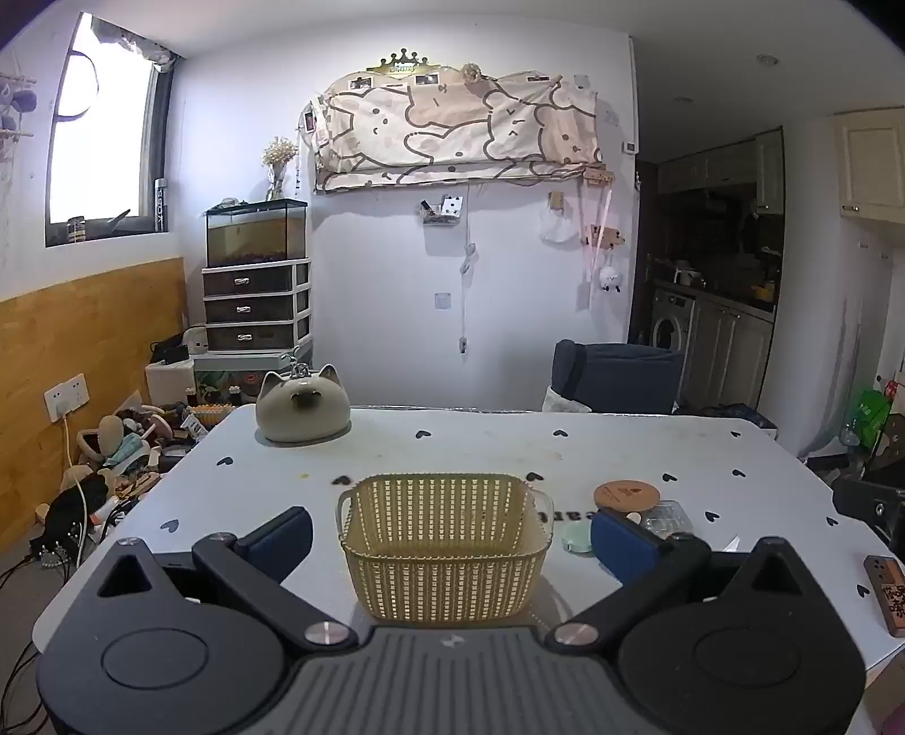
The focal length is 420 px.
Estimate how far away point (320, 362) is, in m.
1.498
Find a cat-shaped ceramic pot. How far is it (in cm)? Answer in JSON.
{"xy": [301, 410], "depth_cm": 68.9}
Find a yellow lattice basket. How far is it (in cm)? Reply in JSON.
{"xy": [444, 542], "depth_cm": 47.8}
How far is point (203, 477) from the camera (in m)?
0.583
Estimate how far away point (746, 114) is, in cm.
134.1
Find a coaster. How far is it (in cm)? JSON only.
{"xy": [626, 494], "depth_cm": 55.7}
